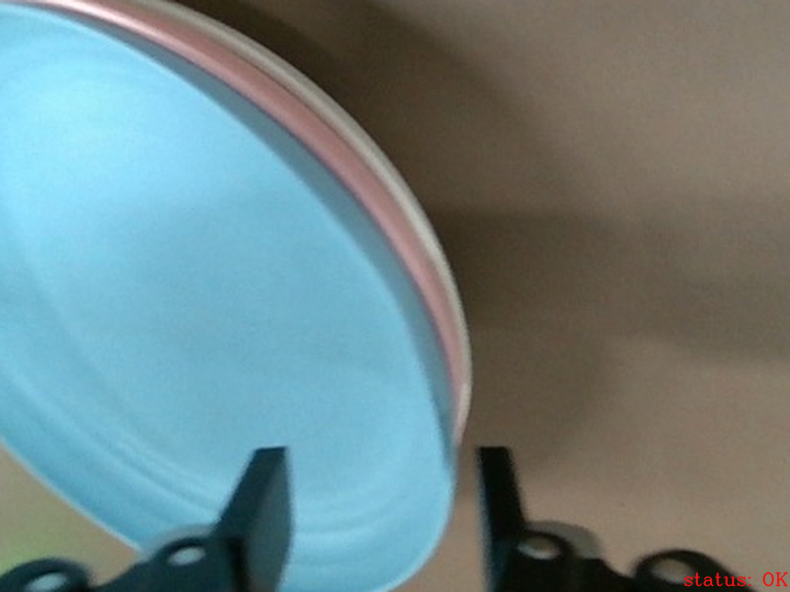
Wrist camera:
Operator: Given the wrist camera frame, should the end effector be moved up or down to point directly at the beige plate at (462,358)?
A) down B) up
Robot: B) up
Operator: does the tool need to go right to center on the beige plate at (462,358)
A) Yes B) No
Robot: A) Yes
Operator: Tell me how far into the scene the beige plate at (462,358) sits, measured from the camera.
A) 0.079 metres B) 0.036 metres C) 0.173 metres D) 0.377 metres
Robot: C) 0.173 metres
